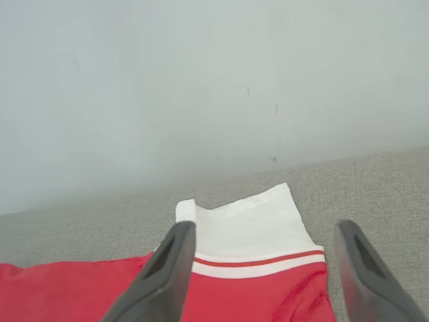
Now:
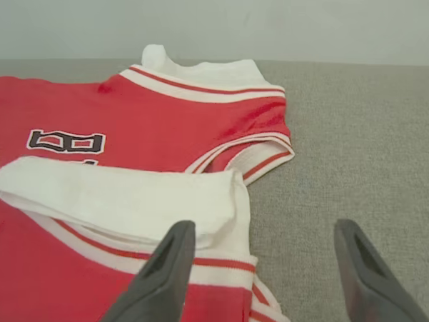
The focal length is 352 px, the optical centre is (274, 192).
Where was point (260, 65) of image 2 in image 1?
[295, 185]
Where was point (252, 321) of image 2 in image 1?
out of view
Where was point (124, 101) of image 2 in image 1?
hidden
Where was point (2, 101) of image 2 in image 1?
[56, 298]
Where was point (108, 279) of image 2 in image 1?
out of view
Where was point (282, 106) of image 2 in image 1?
[323, 274]
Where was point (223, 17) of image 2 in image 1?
[252, 115]
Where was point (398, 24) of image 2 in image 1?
out of view
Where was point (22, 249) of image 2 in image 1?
out of view
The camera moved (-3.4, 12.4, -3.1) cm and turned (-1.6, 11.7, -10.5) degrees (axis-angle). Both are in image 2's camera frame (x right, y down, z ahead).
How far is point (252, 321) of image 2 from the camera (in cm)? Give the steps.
In image 1: out of view, so can't triangulate
Estimated depth ~ 15.1 cm
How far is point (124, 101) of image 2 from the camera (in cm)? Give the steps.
In image 1: hidden, so can't triangulate
Estimated depth ~ 30.3 cm
